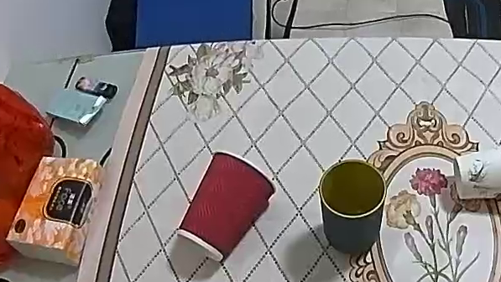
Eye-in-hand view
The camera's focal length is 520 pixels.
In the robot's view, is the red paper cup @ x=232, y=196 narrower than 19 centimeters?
Yes.
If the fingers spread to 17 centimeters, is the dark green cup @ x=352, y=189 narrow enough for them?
Yes.
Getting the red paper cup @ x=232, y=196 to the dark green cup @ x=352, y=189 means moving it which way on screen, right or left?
Right.
